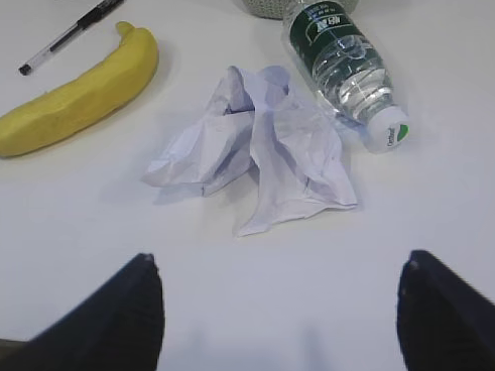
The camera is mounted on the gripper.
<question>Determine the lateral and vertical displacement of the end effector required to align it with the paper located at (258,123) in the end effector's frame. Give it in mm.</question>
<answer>9 mm left and 49 mm down</answer>
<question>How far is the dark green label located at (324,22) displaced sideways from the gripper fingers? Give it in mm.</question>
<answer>48 mm right</answer>
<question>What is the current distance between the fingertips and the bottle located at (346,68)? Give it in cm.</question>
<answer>32 cm</answer>
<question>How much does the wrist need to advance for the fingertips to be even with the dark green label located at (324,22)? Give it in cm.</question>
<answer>35 cm</answer>
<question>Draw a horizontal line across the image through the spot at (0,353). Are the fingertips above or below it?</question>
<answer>Above</answer>
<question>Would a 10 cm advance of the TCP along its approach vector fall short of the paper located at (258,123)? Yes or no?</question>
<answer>Yes</answer>
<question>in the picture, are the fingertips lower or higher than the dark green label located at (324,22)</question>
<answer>Lower</answer>
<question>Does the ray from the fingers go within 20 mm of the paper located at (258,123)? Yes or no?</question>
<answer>No</answer>
